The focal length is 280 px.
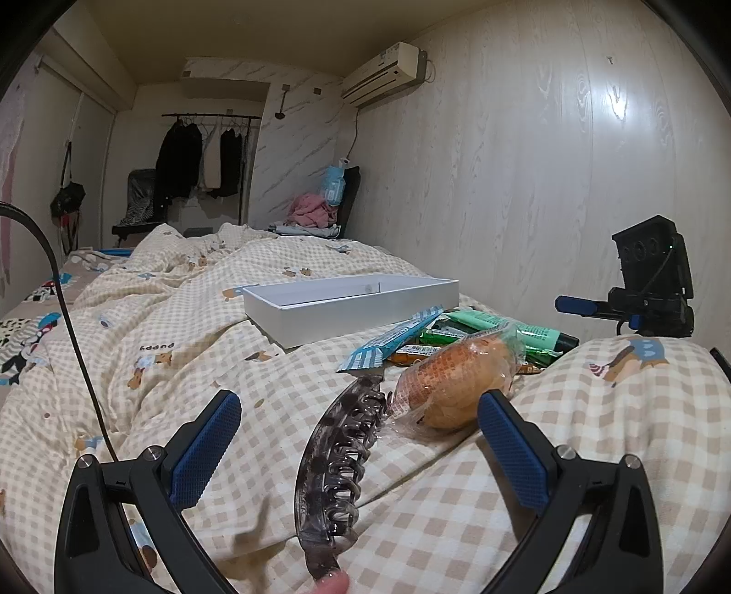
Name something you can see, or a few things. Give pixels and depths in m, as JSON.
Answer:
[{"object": "checked quilt", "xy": [191, 330], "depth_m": 0.343}, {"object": "white box", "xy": [351, 304], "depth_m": 0.285}, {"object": "wrapped bun", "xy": [452, 385], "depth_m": 0.136}]

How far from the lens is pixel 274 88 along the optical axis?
172.8cm

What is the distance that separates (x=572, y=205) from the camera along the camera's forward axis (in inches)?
25.42

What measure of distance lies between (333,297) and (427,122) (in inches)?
46.03

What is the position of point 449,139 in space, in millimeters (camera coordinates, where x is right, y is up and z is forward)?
(375, 700, 1072)

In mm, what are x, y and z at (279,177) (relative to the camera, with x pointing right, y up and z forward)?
(-684, 964, 2047)

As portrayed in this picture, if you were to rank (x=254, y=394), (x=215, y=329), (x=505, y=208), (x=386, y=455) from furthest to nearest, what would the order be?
(x=505, y=208) > (x=215, y=329) > (x=254, y=394) > (x=386, y=455)

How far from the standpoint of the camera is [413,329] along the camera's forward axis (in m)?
0.243

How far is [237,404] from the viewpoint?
98 millimetres

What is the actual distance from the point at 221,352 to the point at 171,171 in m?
2.290

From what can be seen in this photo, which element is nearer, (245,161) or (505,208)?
(505,208)

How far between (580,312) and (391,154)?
1474 millimetres

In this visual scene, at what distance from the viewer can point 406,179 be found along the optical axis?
136.6 centimetres

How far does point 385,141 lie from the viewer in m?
1.517

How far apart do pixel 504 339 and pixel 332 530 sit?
145 millimetres

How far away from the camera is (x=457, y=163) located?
1.049 meters

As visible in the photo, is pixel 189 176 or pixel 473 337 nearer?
pixel 473 337

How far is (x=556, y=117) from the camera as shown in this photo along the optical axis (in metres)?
0.622
